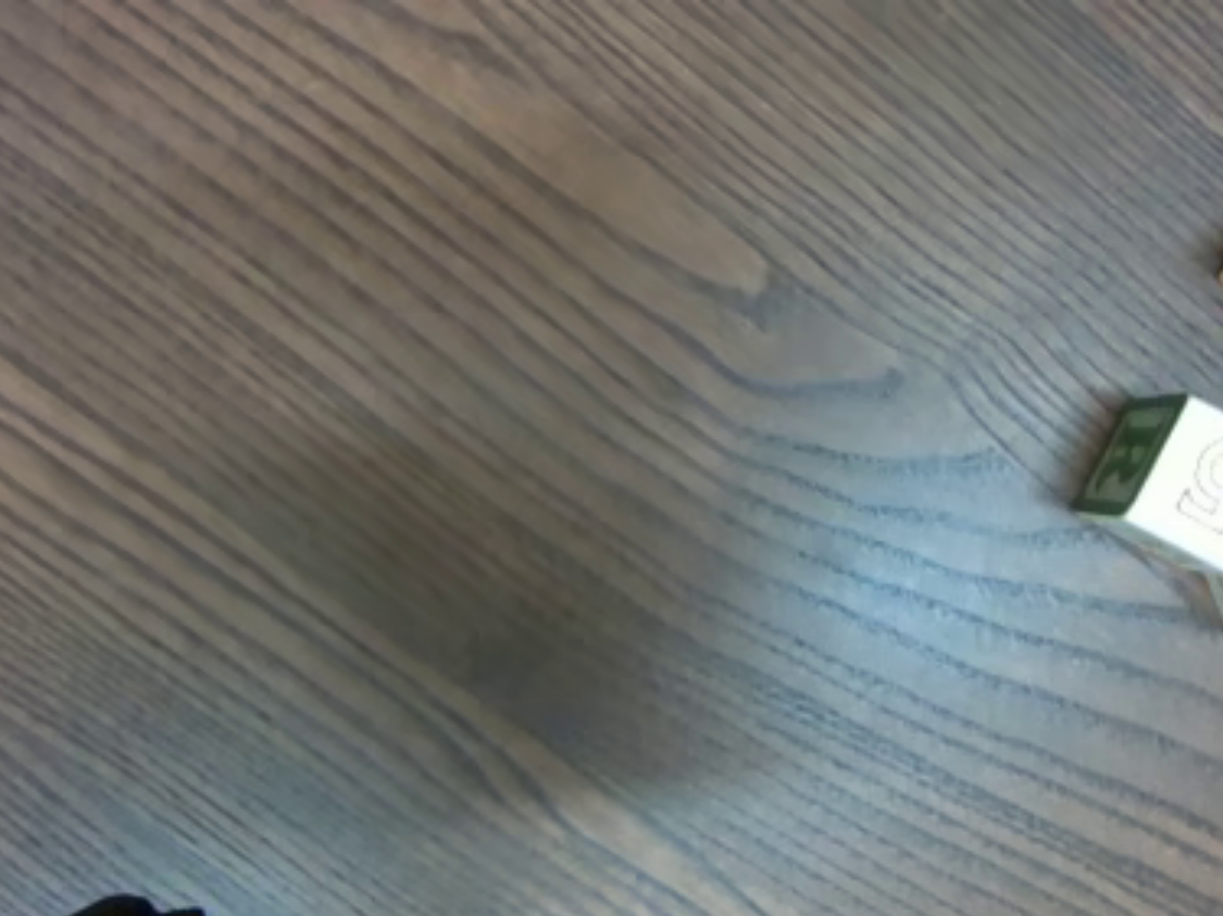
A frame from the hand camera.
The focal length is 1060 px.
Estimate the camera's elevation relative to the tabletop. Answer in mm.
250mm
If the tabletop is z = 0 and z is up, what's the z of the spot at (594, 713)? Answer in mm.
0mm
